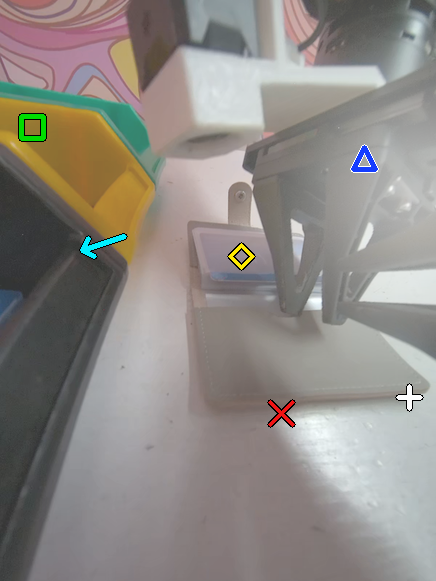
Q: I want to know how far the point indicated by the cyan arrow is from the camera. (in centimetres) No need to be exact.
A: 10cm
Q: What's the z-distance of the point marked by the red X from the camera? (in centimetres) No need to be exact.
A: 11cm
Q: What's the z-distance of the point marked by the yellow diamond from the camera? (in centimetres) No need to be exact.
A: 18cm
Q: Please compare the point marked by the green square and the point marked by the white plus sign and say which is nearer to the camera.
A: The point marked by the white plus sign
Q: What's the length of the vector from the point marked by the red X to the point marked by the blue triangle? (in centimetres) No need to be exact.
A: 11cm
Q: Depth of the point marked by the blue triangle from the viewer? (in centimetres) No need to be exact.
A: 10cm
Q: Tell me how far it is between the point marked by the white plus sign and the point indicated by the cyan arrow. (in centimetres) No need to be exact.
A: 16cm
